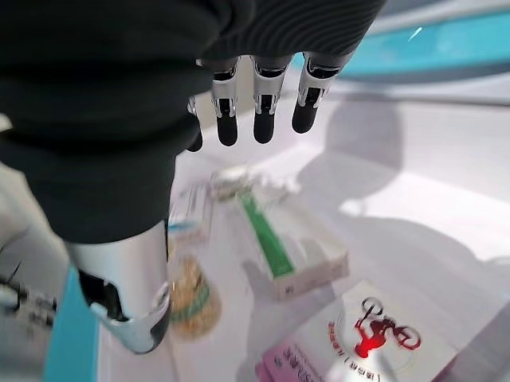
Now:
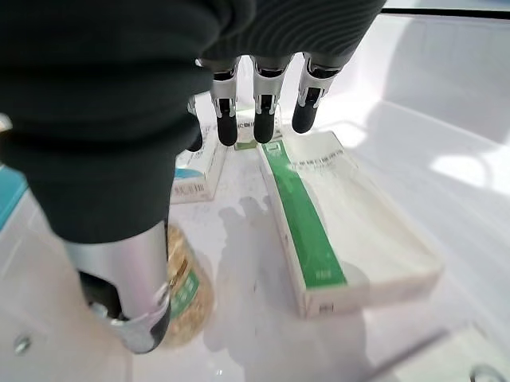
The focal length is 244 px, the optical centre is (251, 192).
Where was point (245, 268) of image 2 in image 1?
[238, 280]
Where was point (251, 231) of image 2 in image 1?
[239, 256]
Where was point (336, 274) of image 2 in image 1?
[289, 267]
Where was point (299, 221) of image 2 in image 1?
[267, 241]
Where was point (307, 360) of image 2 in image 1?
[283, 323]
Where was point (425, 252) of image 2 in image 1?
[339, 246]
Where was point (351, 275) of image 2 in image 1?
[297, 265]
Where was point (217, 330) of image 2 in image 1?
[225, 321]
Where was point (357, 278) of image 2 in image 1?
[302, 266]
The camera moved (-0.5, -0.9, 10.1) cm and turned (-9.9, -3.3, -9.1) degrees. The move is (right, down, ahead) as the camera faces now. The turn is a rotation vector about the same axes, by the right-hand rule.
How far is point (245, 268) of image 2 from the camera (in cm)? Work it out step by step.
In image 1: (238, 280)
Lens distortion: small
Without the rotation = (238, 280) rotated by (9.9, 3.3, 9.1) degrees = (242, 233)
Disparity in y = 233 - 268 = -35 px
Pixels from centre = 233 - 192 = 41 px
Depth = (focal length * move down - pixels from centre * move ahead) / disparity = (244 * (-0.9) - 41 * 10.1) / (-35) = (-219.6 - 414.1) / (-35) = -633.7 / (-35) = 18.1 cm
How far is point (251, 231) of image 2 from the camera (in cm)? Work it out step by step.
In image 1: (239, 256)
Lens distortion: small
Without the rotation = (239, 256) rotated by (9.9, 3.3, 9.1) degrees = (247, 211)
Disparity in y = 211 - 231 = -20 px
Pixels from centre = 211 - 192 = 19 px
Depth = (focal length * move down - pixels from centre * move ahead) / disparity = (244 * (-0.9) - 19 * 10.1) / (-20) = (-219.6 - 191.9) / (-20) = -411.5 / (-20) = 20.6 cm
